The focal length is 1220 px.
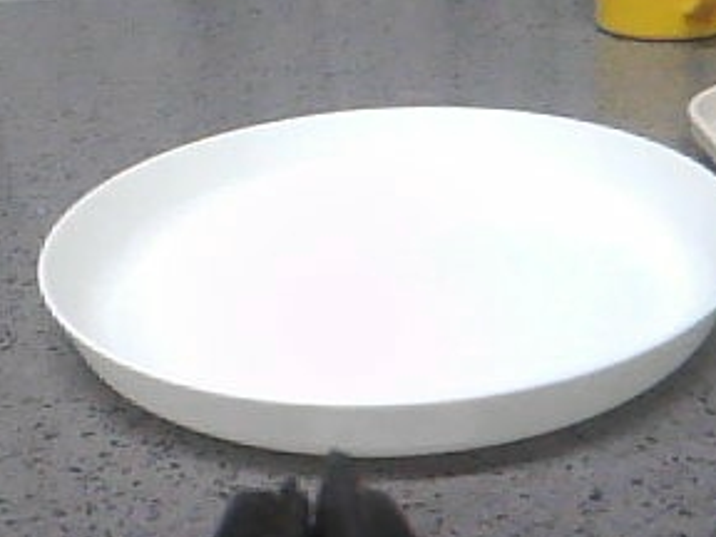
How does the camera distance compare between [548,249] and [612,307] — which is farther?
[548,249]

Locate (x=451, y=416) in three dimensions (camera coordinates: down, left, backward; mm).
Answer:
(30, -19, -251)

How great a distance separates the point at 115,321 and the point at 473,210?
123 mm

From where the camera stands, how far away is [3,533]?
247 millimetres

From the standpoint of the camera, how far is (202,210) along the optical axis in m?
0.386

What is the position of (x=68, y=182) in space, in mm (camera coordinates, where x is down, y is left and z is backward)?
(-31, 105, -438)

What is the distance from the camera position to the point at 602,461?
0.260 m

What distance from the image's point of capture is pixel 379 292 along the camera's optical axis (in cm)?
33.4

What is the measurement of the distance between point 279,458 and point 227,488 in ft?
0.049

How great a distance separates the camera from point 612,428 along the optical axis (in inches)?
10.65

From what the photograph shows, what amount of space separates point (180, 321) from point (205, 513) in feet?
0.276

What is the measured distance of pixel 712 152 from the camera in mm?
398

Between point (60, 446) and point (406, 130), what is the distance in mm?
187

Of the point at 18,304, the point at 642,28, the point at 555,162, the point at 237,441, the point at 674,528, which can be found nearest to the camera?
the point at 674,528

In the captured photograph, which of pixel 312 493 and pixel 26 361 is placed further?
pixel 26 361

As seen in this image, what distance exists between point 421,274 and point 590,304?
0.050 metres

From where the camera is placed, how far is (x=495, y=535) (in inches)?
9.38

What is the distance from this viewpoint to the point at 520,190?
38.8cm

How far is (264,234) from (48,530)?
5.77 inches

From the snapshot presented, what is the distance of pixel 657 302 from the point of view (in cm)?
31.7

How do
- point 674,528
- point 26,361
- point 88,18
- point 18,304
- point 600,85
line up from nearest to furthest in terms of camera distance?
point 674,528 → point 26,361 → point 18,304 → point 600,85 → point 88,18

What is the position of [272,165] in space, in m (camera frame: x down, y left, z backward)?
(-0.034, 0.029, -0.407)

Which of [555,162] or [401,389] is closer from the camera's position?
[401,389]
